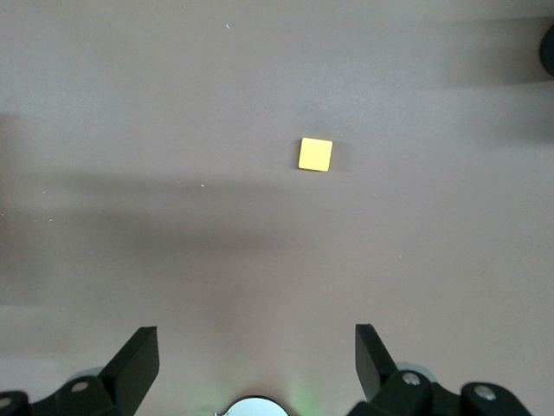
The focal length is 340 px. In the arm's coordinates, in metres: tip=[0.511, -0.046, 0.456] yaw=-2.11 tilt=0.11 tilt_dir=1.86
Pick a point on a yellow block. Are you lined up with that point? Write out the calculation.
Yellow block: at (314, 149)
Going straight down, the gripper lands at: (290, 191)
Error right in the picture ≈ 0.043 m
Error up in the picture ≈ 0.077 m
Picture right, in the arm's axes = (cos(yaw), sin(yaw)) = (cos(-2.11), sin(-2.11)) = (-0.513, -0.858)
Picture up, in the arm's axes = (-sin(yaw), cos(yaw)) = (0.858, -0.513)
Move = error right · picture right + error up · picture up = 0.043 · (-0.513, -0.858) + 0.077 · (0.858, -0.513) = (0.044, -0.076) m
New position = tip + move = (0.511, -0.046) + (0.044, -0.076) = (0.555, -0.122) m
Distance to move = √(0.044² + (-0.076)²) = 0.088 m
Lined up (within 0.02 m)? 0.088 ≥ 0.02, so no
